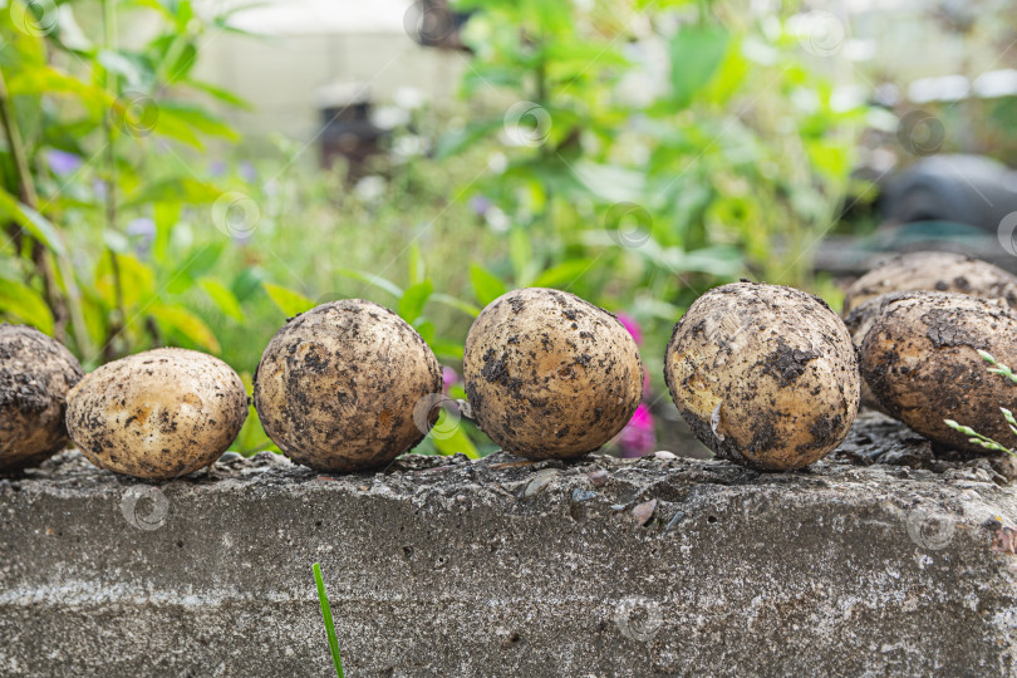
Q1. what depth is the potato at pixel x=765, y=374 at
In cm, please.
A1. Approx. 48.3 cm

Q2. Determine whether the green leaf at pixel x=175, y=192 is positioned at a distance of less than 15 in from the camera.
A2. No

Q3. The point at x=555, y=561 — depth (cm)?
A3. Approx. 49.4 cm

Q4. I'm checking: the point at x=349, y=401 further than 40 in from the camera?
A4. No

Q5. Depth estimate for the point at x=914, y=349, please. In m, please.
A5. Approx. 0.511 m

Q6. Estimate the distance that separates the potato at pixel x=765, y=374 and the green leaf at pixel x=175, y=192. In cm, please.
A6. Approx. 34.5 cm

